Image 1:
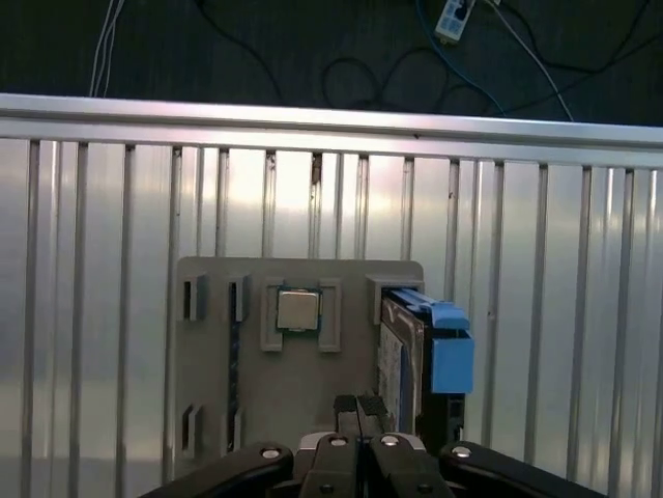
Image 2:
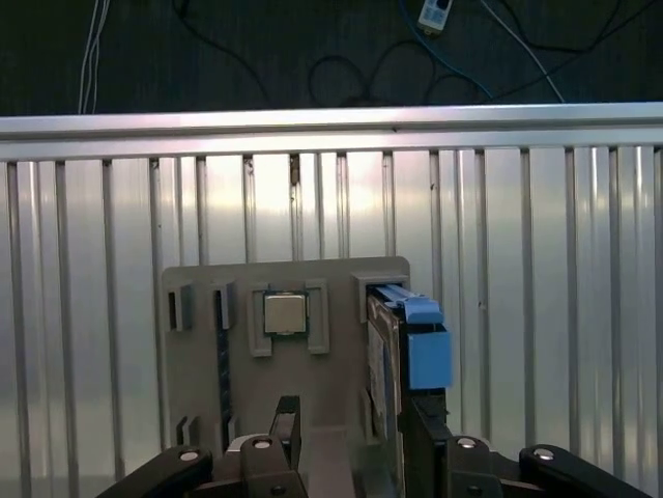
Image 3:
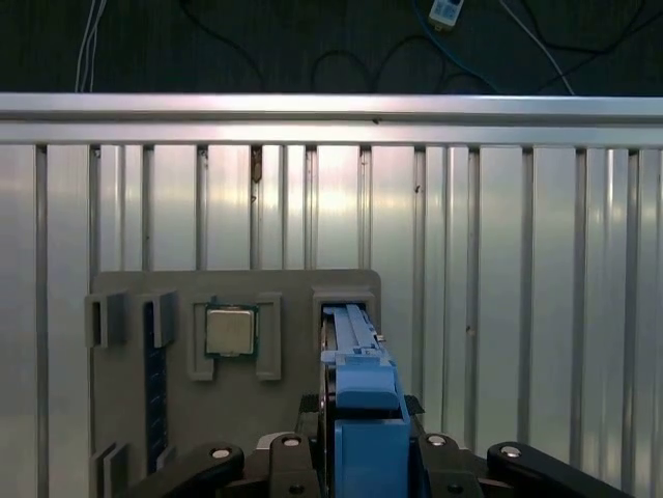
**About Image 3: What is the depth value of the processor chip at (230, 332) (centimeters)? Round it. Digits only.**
28

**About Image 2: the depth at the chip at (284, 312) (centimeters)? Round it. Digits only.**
33

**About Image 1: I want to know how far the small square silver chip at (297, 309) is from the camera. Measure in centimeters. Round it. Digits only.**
33

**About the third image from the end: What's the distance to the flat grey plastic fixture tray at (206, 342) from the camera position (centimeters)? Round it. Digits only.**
34

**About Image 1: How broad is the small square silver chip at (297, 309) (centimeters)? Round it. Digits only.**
3

